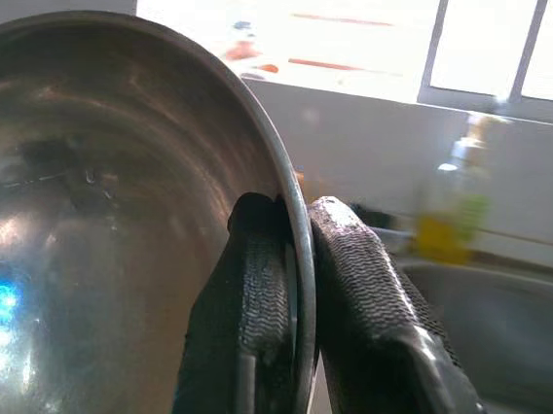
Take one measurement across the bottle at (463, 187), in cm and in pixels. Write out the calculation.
Real span ~ 7.6 cm
Opposite edges: (432, 177), (486, 195)
Span in the image = sqrt((486 - 432)**2 + (195 - 177)**2) = 57 px
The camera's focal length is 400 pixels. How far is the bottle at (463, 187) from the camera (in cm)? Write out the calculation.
Depth = focal length * real span / span in the image = 400 * 7.6 / 57 = 53.3 cm
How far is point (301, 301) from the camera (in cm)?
7.0
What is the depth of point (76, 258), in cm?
13.6
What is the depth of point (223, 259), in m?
0.072
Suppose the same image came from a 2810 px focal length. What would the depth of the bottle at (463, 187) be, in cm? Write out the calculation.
Depth = focal length * real span / span in the image = 2810 * 7.6 / 57 = 374.7 cm
